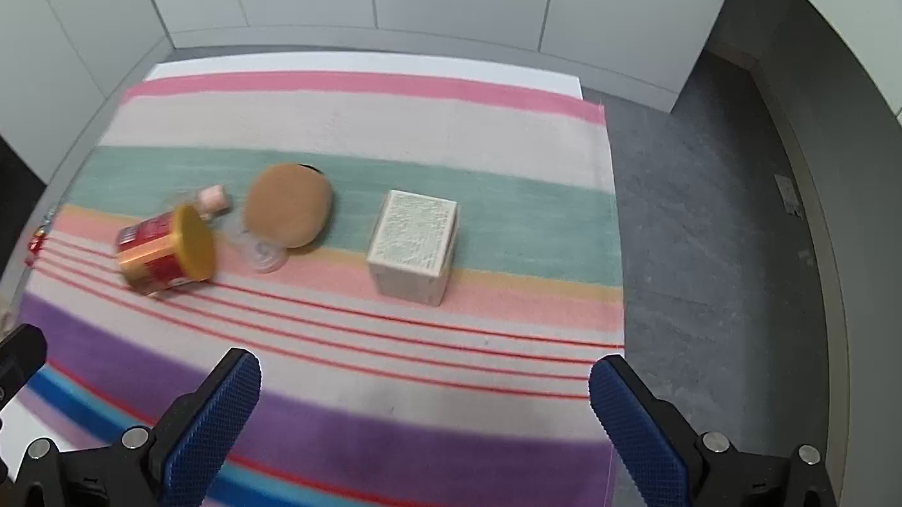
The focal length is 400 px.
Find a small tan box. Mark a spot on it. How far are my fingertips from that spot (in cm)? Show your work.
Where the fingertips would meet: at (425, 350), depth ≈ 12.9 cm
Small tan box: at (414, 231), depth ≈ 22.4 cm
Ahead = object depth − fingertip depth = 22.4 − 12.9 = 9.5 cm
Right of the fingertips ≈ -0.5 cm
Down from the fingertips ≈ -4.2 cm
Total distance = √(ahead² + right² + down²) = √(9.5² + (-0.5)² + (-4.2)²) = 10.4 cm
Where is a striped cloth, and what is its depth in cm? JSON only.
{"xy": [411, 446], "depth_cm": 21.3}
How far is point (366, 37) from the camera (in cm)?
106.2
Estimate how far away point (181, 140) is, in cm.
33.6
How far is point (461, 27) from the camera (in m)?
0.958
